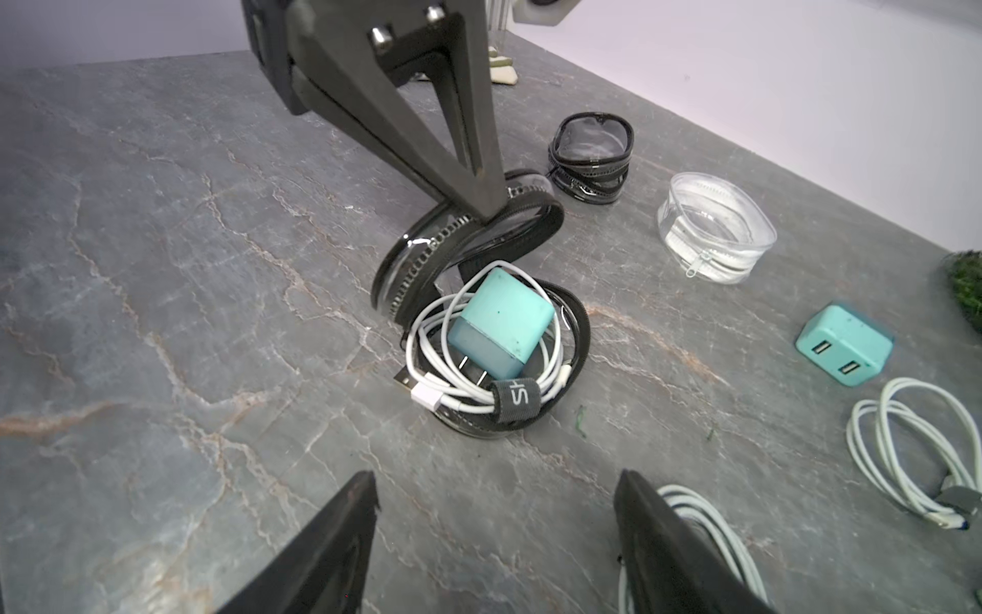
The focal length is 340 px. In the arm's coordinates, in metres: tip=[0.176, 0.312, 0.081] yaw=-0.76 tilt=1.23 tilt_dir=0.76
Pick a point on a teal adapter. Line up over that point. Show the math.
Teal adapter: at (505, 324)
Going straight down, the gripper lands at: (471, 548)
Gap right in the picture ≈ 0.006 m
Gap up in the picture ≈ 0.066 m
Picture right, in the arm's axes = (cos(yaw), sin(yaw)) = (cos(-0.76), sin(-0.76)) = (0.725, -0.689)
Picture up, in the arm's axes = (-sin(yaw), cos(yaw)) = (0.689, 0.725)
Move = gap right * picture right + gap up * picture up = 0.006 * (0.725, -0.689) + 0.066 * (0.689, 0.725) = (0.050, 0.044) m
New position = tip + move = (0.176, 0.312) + (0.050, 0.044) = (0.226, 0.356) m
Distance to move = sqrt(0.050^2 + 0.044^2) = 0.067 m
Lined up already (within 0.02 m)? 0.067 >= 0.02, so no
